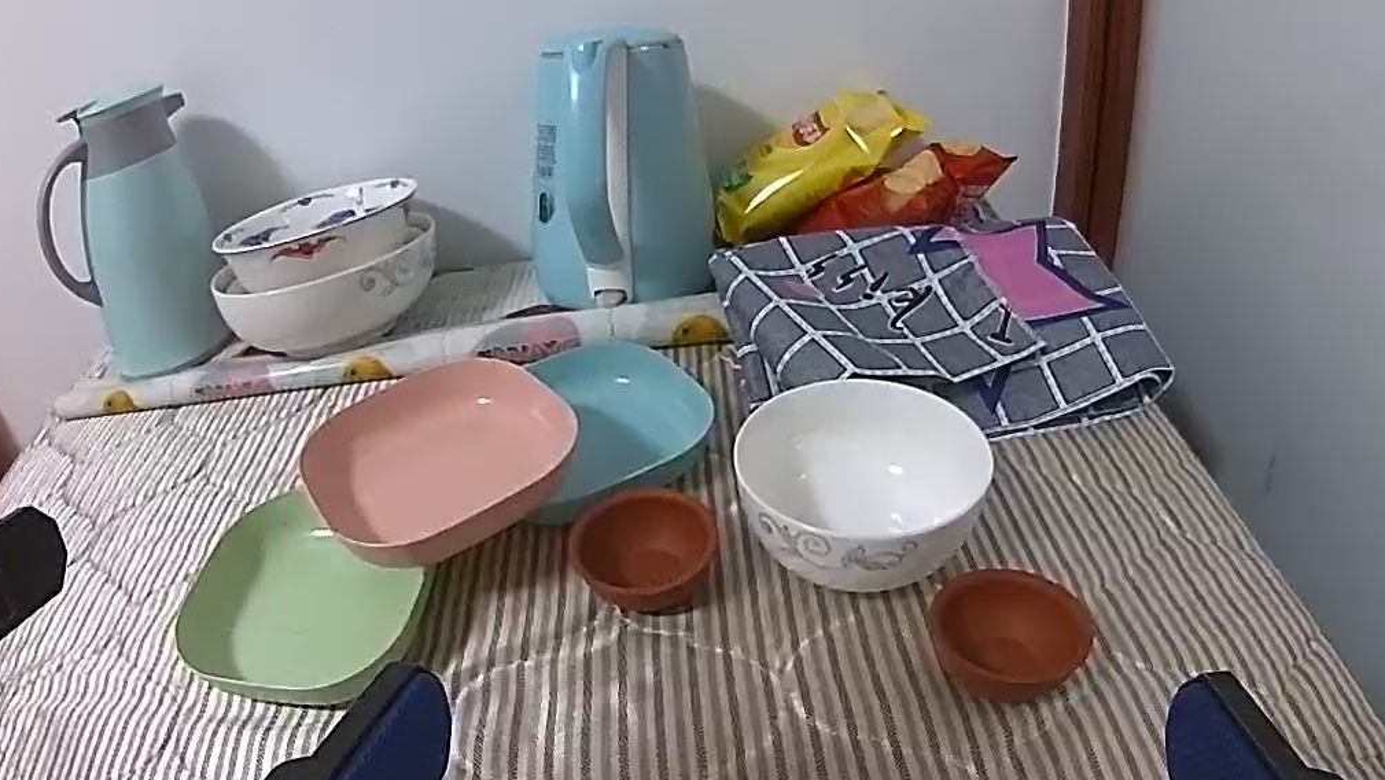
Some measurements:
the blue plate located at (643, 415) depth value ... 51.0 cm
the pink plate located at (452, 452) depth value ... 43.7 cm
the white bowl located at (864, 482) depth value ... 43.8 cm
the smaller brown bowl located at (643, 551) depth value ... 41.5 cm
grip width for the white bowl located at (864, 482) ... 11.8 cm
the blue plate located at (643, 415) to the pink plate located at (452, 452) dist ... 12.2 cm
